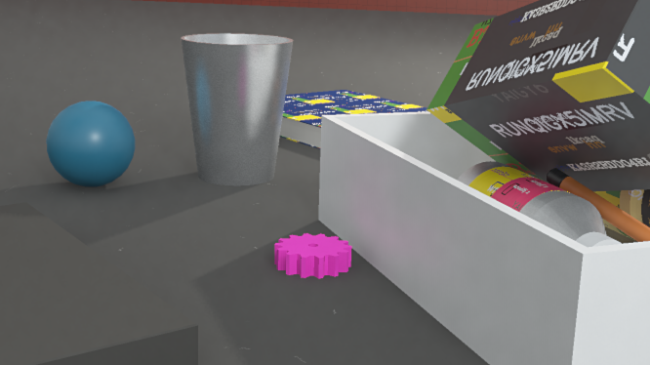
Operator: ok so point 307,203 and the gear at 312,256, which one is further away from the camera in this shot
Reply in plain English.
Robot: I think point 307,203.
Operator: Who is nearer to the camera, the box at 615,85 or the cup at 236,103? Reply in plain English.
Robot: The box sits closer.
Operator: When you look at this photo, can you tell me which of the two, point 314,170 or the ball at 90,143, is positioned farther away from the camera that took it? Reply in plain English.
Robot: Point 314,170 sits farther back.
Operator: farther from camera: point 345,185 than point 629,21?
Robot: Yes.
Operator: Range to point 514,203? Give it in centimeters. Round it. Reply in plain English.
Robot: It's about 51 cm away.
